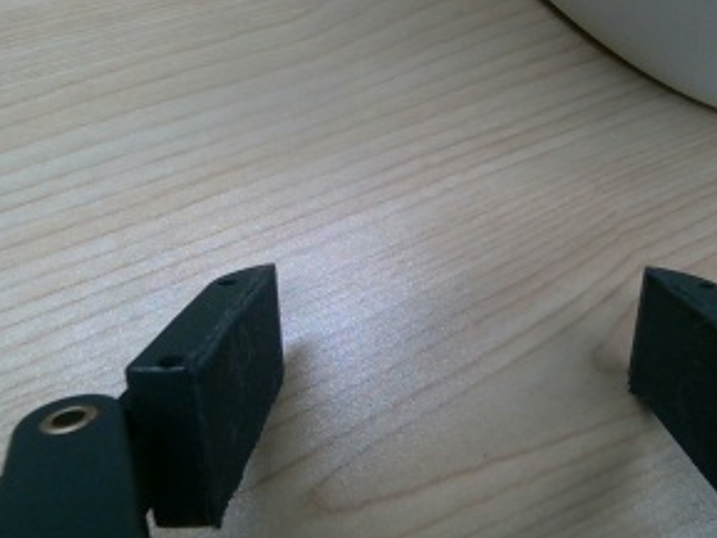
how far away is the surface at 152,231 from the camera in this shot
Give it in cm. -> about 12.5 cm
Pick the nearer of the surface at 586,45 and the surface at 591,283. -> the surface at 591,283
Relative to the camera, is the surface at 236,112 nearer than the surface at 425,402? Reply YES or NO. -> NO
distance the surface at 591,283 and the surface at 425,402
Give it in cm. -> about 4.5 cm
